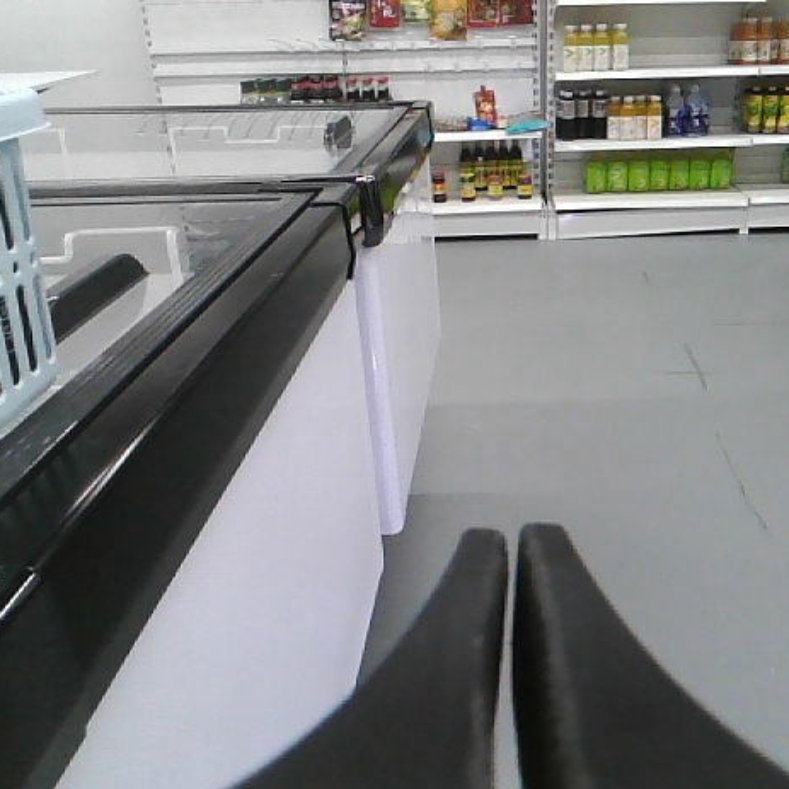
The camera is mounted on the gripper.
From where the picture was taken, the chest freezer at <181, 392> is about 44.4 cm away.
Relative to the jaws, the side-to-side position of the chest freezer at <181, 392> is 17.1 cm to the left.
